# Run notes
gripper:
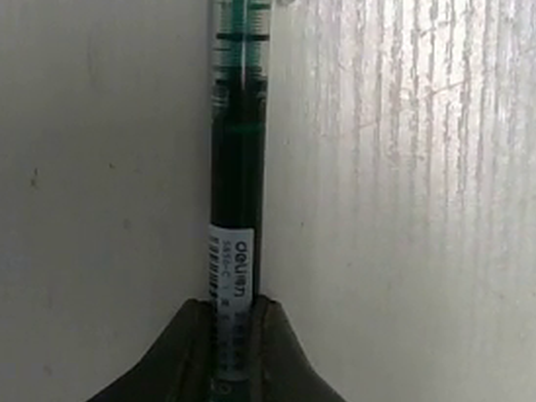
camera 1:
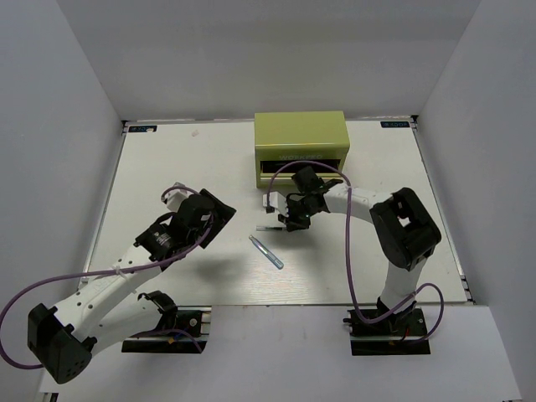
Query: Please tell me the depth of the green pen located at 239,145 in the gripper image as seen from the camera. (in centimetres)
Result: 13.6
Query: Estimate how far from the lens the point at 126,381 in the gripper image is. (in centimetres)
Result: 10.0
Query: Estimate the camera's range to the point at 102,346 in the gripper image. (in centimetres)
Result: 15.0
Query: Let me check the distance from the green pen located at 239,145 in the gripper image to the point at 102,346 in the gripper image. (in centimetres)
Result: 5.0
